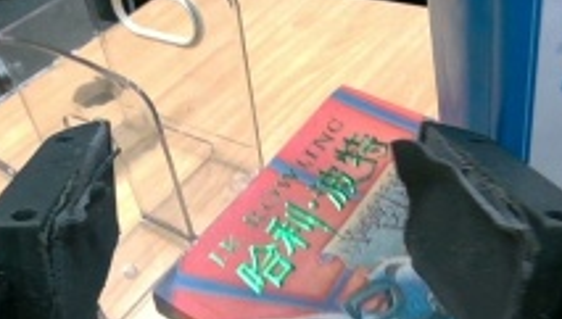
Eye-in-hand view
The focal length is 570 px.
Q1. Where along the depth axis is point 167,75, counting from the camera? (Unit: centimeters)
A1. That's 39.9 centimeters.

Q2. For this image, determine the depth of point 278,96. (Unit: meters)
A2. Around 0.490 meters.

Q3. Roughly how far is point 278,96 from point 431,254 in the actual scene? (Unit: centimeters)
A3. Roughly 39.2 centimeters.

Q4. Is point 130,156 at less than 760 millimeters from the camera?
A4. yes

